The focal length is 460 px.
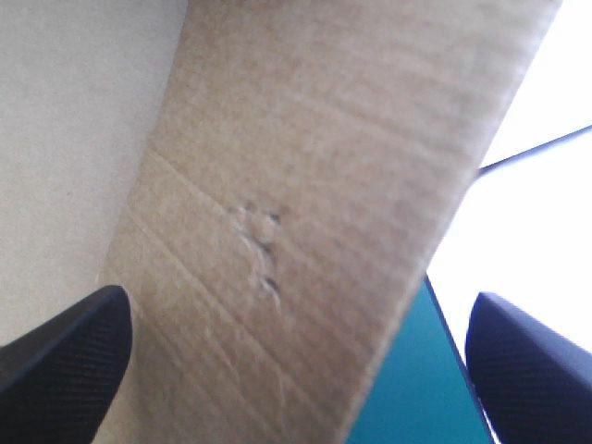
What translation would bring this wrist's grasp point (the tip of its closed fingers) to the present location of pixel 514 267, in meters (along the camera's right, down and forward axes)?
(0.103, 0.000, 0.096)

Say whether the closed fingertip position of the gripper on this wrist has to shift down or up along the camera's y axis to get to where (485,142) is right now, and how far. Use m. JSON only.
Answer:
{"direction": "up", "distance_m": 0.041}

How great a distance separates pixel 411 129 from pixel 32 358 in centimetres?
7.8

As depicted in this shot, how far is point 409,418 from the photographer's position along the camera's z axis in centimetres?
21.0

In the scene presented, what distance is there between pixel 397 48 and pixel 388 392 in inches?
6.76

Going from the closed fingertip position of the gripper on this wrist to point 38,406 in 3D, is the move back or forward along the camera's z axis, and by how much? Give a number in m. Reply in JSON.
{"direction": "back", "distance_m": 0.041}

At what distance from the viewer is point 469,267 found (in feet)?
0.714

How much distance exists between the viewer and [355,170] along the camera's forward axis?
87mm

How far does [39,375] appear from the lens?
0.267 ft

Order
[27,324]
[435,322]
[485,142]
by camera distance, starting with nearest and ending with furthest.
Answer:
[485,142] → [27,324] → [435,322]

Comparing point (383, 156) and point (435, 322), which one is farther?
point (435, 322)

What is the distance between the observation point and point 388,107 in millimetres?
84

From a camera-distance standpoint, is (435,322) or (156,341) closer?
(156,341)

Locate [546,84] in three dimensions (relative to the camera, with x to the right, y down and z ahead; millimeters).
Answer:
(116, -54, 214)

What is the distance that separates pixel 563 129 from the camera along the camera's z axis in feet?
0.702

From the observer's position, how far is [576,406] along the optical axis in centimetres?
7.8

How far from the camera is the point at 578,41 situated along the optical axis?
0.212m

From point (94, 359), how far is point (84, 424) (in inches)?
0.52

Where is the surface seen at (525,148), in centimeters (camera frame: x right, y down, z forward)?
(10.7, -2.4, 21.5)

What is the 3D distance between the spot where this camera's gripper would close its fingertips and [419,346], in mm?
107

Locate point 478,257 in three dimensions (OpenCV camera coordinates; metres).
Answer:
(0.087, 0.027, 0.218)

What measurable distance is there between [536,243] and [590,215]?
2.8 centimetres

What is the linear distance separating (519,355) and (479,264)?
12.8cm

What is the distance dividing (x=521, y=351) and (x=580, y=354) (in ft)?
0.037

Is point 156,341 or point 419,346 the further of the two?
point 419,346

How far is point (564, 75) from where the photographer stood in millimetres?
213

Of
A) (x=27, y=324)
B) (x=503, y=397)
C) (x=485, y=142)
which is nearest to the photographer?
(x=485, y=142)
